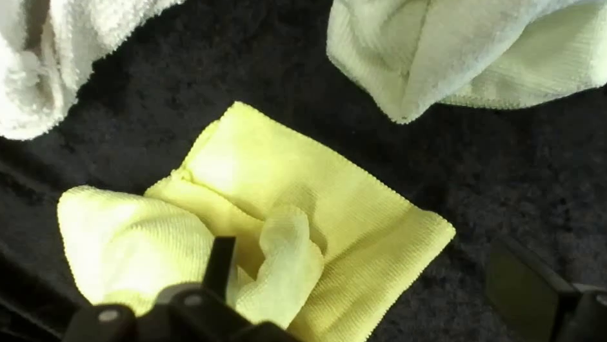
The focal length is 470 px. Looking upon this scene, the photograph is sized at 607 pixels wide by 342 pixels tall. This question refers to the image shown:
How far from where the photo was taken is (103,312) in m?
0.103

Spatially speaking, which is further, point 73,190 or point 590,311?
point 73,190

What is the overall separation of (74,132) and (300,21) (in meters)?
0.135

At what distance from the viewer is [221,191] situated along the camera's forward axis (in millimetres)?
254

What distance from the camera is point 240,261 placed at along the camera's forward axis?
236 mm

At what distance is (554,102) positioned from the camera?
0.843 ft

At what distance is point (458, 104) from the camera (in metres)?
0.254

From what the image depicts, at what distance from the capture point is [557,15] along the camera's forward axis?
0.219m

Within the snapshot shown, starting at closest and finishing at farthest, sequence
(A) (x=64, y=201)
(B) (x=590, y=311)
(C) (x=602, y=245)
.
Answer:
(B) (x=590, y=311)
(A) (x=64, y=201)
(C) (x=602, y=245)

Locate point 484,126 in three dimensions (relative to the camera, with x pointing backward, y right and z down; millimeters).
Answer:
(-260, 96, -24)

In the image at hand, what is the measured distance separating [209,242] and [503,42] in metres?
0.145

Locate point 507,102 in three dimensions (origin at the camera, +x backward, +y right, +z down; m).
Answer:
(-0.245, 0.101, -0.034)

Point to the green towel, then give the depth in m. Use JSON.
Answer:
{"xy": [342, 231], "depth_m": 0.263}

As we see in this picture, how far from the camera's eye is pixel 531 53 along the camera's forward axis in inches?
9.00

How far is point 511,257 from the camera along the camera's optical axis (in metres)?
0.148

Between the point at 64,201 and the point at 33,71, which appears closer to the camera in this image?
the point at 33,71

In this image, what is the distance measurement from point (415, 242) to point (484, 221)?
2.42 inches

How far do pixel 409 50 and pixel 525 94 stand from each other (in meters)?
0.076
